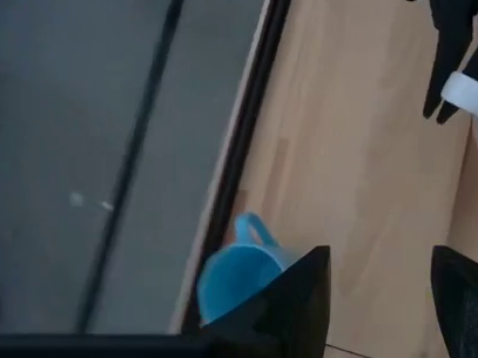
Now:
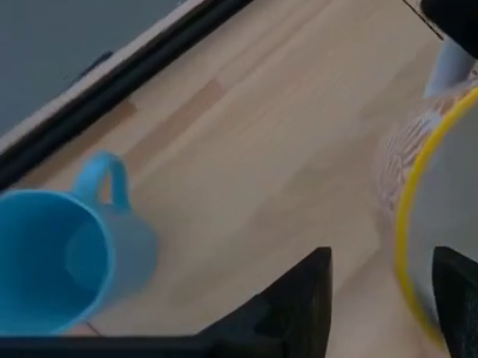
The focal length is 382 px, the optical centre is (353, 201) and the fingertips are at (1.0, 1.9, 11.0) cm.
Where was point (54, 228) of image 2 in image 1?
[251, 264]
